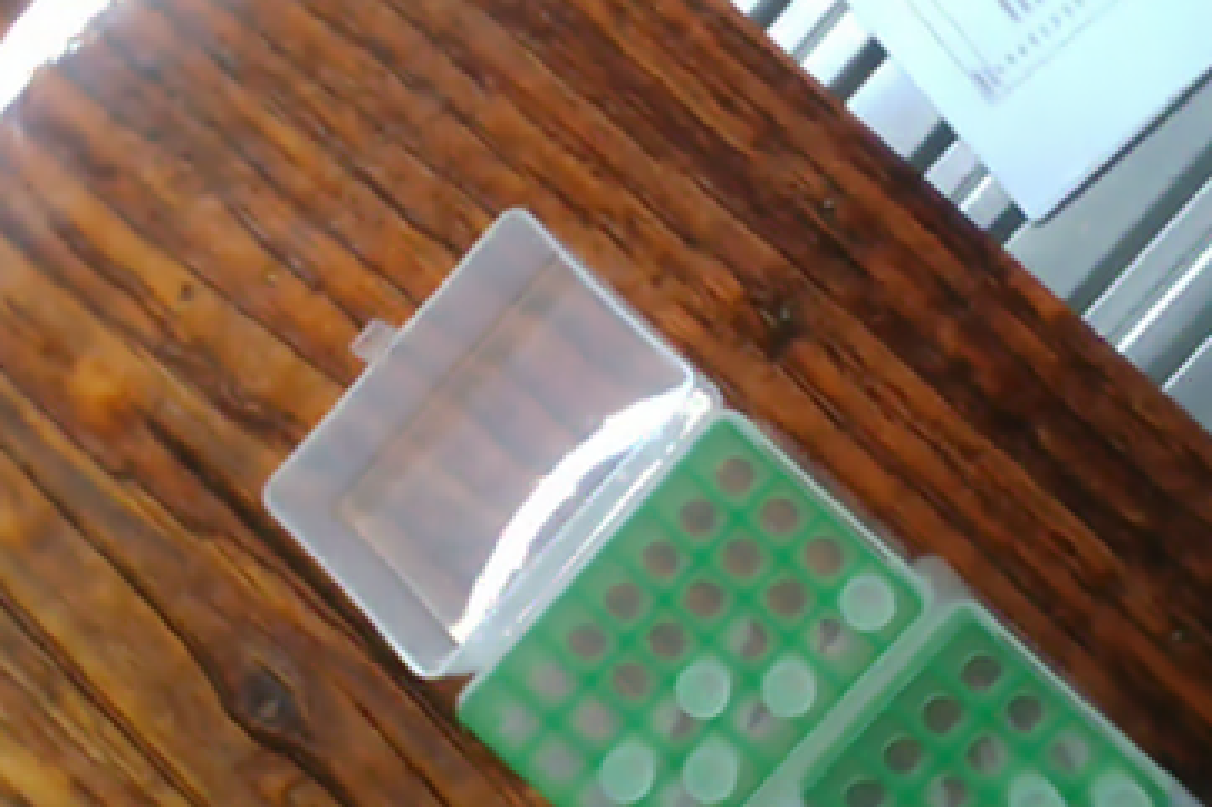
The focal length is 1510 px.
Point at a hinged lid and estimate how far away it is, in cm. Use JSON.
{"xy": [517, 410], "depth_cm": 51.1}
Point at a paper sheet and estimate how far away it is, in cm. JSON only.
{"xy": [1052, 18], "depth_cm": 54.4}
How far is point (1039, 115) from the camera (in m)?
0.547
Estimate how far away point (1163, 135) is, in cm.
54.8
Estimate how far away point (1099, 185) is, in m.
0.550
